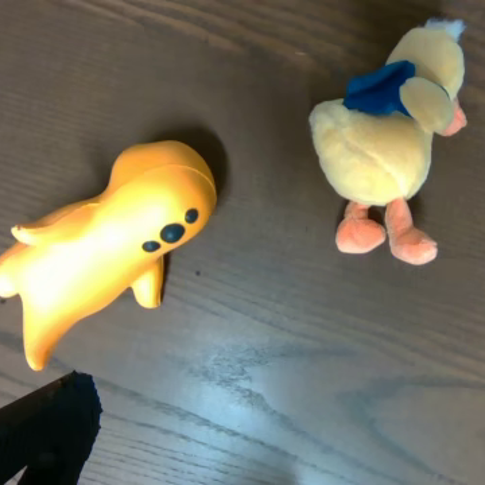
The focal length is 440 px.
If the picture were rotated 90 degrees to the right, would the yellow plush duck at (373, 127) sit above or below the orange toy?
below
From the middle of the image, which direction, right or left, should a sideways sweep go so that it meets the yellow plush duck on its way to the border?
right
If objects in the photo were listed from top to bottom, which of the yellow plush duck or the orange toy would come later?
the orange toy
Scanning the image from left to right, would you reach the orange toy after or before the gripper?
before
